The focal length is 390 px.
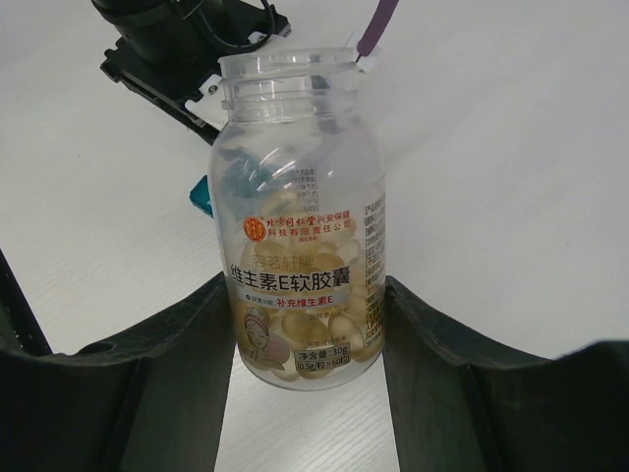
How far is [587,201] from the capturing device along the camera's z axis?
354 millimetres

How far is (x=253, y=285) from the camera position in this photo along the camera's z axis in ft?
0.34

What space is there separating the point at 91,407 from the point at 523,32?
0.48 m

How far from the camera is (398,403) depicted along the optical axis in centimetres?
11.0

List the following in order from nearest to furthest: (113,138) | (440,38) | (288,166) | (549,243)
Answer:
(288,166) → (549,243) → (113,138) → (440,38)

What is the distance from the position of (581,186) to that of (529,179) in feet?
0.16

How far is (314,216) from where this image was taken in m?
0.09

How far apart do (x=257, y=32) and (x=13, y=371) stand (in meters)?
0.21

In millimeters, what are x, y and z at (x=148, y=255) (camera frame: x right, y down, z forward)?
(-149, 17, 342)

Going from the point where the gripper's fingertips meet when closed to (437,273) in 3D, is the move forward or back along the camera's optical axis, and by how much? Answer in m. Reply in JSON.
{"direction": "forward", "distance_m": 0.189}

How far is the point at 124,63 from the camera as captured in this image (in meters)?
0.22

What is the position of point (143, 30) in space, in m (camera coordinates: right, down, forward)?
(-0.083, -0.099, 0.185)

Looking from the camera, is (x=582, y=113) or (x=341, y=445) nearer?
(x=341, y=445)

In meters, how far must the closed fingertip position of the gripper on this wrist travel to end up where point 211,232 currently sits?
0.22

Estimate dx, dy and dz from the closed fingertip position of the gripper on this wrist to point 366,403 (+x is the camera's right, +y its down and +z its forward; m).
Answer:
(0.044, 0.120, 0.165)

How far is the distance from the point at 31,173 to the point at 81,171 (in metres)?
0.05

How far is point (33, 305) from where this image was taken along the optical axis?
0.33m

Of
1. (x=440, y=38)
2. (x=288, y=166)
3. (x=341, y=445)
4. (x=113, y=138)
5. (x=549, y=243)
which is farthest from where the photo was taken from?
(x=440, y=38)

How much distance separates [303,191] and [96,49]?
41.1 cm

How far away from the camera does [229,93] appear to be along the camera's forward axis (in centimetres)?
9.6

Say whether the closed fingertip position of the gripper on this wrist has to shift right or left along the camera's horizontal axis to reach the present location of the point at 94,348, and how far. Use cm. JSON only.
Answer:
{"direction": "left", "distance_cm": 4.1}

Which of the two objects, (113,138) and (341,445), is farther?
(113,138)

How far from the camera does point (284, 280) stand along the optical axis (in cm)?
9.8

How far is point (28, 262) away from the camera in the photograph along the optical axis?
13.44 inches

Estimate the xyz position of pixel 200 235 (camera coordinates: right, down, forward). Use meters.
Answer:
(-0.104, 0.000, 0.347)

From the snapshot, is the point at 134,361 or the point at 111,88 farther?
the point at 111,88

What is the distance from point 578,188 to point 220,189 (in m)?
0.37
